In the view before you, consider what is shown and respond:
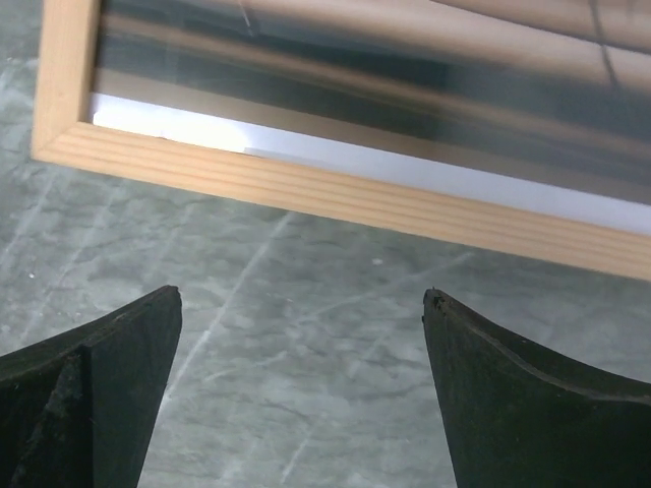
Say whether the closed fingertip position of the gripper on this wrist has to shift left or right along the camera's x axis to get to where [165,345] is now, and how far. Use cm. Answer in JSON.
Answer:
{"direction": "left", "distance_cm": 4.1}

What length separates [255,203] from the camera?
0.639ft

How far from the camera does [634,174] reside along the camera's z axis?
8.30 inches

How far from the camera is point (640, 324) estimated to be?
0.742 feet

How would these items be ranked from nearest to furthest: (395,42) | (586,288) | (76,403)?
1. (76,403)
2. (395,42)
3. (586,288)

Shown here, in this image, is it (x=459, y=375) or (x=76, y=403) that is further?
(x=459, y=375)

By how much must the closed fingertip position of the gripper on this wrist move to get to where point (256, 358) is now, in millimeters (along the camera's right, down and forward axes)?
(-27, 41, 77)

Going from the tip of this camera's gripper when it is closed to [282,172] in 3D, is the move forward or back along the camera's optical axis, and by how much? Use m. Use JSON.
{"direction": "forward", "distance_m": 0.045}

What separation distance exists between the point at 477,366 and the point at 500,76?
150 mm

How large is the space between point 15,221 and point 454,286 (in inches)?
8.62

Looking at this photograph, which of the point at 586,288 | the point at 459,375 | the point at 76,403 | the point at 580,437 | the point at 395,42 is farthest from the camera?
the point at 586,288

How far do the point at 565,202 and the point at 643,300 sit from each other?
0.230ft

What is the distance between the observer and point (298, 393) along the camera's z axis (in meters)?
0.230

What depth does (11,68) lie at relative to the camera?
200 millimetres

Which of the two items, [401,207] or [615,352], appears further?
[615,352]

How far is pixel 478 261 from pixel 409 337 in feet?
0.167

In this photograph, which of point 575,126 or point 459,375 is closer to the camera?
point 459,375

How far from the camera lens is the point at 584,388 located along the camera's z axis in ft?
0.221

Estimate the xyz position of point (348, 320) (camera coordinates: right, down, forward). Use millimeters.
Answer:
(11, 39, 223)

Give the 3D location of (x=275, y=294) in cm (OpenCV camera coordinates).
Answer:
(-2.5, 2.5, 22.0)

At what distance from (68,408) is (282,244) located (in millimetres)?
140

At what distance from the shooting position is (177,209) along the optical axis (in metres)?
0.212

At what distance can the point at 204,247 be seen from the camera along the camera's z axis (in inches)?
8.49

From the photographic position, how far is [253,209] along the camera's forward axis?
0.213m

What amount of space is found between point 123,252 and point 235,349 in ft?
0.242

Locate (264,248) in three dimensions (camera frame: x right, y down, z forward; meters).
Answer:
(-0.030, 0.002, 0.216)

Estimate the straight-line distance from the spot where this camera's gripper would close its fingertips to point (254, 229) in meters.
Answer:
0.075
